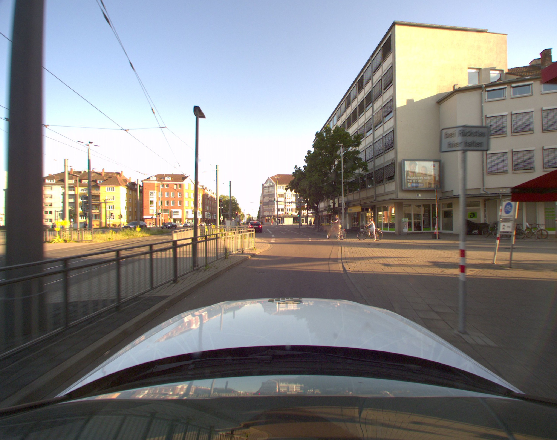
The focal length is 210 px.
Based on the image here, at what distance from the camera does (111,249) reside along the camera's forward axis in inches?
123

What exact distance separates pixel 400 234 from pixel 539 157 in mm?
11873

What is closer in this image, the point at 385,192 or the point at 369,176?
the point at 385,192

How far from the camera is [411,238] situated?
1658cm

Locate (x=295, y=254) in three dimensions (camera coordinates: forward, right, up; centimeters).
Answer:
(888, 55, -150)

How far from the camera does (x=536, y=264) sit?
22.4 feet

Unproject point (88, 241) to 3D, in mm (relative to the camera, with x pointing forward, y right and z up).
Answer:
(14897, -13844, -1588)

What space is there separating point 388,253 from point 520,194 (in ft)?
15.9

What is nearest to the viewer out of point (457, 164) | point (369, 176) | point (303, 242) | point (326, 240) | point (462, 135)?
point (462, 135)

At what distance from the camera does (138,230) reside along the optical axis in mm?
19751

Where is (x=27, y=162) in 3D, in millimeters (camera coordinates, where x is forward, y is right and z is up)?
(2657, -3255, 704)

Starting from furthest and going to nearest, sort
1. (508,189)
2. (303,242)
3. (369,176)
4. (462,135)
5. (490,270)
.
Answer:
(369,176)
(303,242)
(490,270)
(508,189)
(462,135)

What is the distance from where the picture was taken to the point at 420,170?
19.2 metres

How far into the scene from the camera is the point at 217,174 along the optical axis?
61.8ft

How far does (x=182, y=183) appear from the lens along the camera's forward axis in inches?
3133

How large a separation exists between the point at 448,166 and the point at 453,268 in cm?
1767

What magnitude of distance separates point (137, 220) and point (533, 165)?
38.3m

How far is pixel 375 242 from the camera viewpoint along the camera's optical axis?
13777 millimetres

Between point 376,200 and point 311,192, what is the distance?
6413 millimetres

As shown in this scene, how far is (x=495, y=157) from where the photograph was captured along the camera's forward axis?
17.4 m

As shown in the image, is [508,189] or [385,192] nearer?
[508,189]

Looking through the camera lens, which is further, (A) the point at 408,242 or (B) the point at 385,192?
(B) the point at 385,192

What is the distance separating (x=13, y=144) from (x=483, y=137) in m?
6.07
